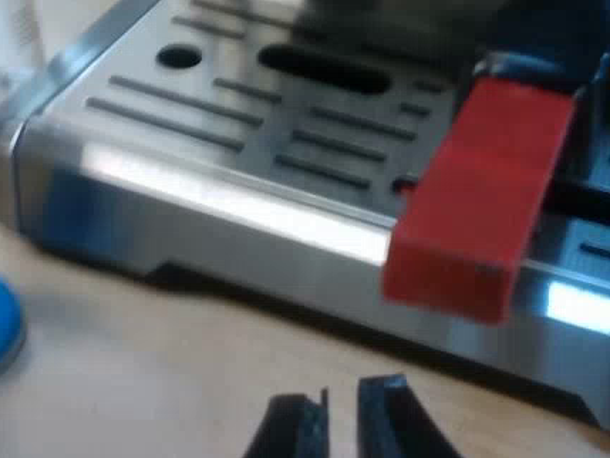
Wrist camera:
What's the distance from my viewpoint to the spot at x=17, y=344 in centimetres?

32.1

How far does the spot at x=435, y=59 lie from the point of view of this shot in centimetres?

35.3

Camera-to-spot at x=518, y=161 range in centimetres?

15.1

